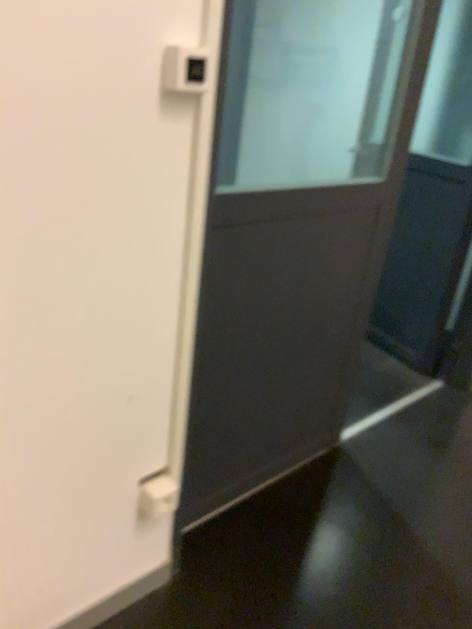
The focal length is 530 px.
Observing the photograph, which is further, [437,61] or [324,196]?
[437,61]

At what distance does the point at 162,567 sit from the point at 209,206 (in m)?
1.00

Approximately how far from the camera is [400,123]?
5.30ft

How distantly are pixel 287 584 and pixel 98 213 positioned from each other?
1.18 meters

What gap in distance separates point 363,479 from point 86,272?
1.44 m

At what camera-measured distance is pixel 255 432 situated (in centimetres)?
175

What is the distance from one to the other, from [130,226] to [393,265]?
2.02 m

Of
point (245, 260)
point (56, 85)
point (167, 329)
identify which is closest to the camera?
point (56, 85)

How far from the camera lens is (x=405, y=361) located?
110 inches

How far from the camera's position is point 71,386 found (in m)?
1.03

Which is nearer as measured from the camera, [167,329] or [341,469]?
[167,329]

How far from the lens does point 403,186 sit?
104 inches

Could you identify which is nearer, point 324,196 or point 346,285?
point 324,196

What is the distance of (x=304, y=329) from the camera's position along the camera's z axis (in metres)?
1.72

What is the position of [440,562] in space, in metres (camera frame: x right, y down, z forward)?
(0.62, 0.77, 1.62)

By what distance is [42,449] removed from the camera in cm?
104

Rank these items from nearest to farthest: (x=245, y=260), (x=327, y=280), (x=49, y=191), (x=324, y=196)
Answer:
1. (x=49, y=191)
2. (x=245, y=260)
3. (x=324, y=196)
4. (x=327, y=280)

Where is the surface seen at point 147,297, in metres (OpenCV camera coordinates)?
(-0.18, -0.02, 1.07)

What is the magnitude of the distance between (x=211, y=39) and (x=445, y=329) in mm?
2191

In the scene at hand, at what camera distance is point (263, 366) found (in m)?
1.64

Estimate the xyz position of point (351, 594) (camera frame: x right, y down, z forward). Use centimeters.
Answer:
(33, 82, 152)

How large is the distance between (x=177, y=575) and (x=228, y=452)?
390 mm

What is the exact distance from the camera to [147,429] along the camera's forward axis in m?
1.23
